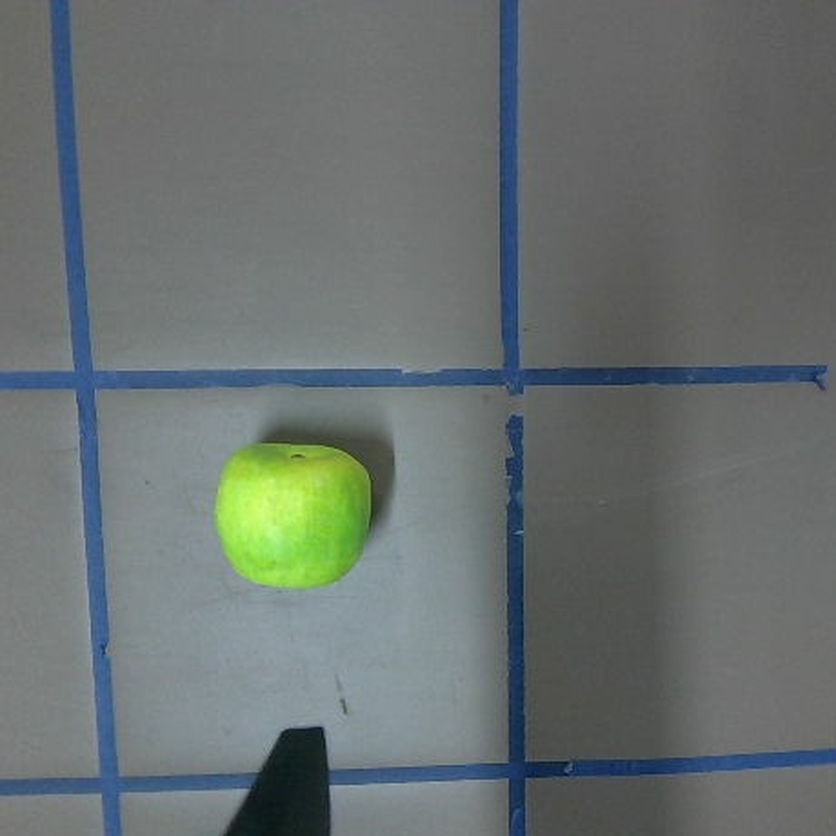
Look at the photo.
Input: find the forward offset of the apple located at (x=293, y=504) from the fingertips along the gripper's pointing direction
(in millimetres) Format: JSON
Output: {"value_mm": 252}
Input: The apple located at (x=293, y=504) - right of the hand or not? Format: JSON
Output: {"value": false}
